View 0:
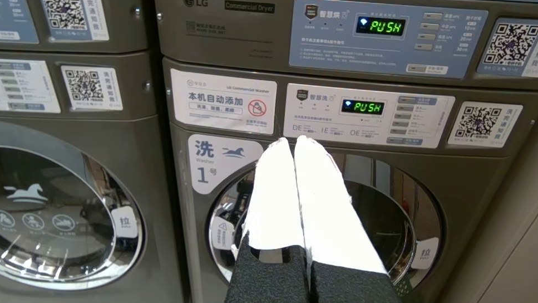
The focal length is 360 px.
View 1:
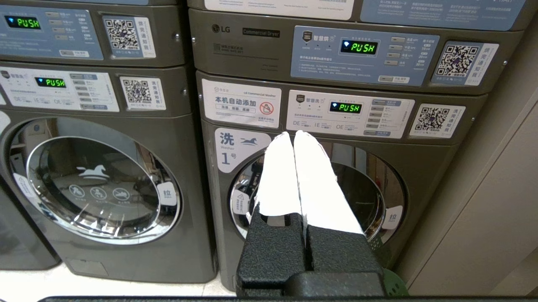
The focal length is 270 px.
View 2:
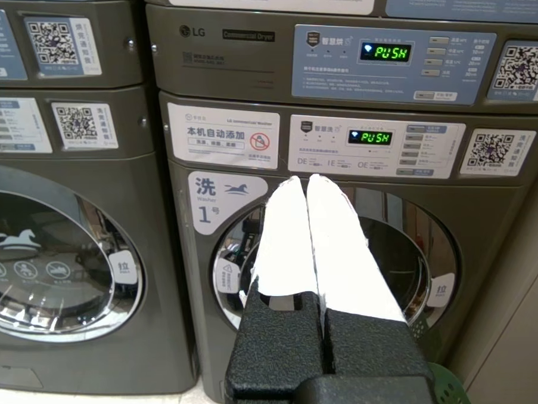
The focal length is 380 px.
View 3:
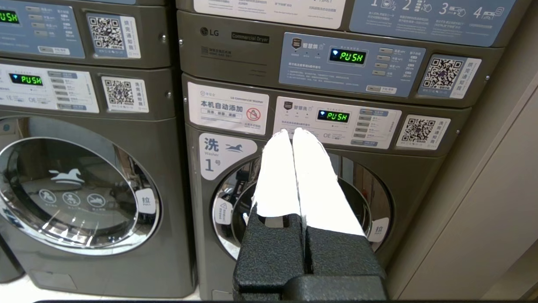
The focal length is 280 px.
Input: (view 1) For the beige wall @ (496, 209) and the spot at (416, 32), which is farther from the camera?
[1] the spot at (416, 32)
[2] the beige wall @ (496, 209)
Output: [2]
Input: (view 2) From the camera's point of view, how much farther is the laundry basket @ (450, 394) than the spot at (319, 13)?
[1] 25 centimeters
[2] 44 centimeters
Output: [2]
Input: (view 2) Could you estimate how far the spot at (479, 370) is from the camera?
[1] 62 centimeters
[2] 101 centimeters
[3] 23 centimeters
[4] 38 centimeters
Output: [2]
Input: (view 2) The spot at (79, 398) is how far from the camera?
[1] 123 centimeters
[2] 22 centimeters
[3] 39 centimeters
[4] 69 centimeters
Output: [1]
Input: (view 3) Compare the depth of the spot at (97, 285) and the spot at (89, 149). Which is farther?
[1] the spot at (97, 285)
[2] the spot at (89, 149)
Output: [1]
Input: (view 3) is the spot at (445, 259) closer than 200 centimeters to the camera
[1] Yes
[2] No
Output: [1]
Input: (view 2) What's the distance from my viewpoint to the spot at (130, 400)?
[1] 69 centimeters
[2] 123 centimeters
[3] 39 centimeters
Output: [2]
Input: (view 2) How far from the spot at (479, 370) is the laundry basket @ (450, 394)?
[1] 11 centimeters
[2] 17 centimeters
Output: [1]
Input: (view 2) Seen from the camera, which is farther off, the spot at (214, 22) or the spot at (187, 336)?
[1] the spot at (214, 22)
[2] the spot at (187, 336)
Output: [2]
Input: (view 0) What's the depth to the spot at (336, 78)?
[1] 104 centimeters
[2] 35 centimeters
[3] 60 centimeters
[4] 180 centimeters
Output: [3]
